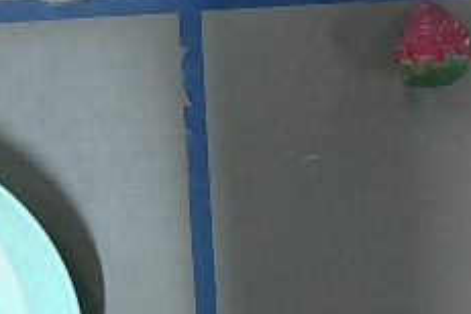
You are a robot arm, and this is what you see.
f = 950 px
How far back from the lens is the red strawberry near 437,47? 0.384 m.
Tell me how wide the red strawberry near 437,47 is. 0.030 m.
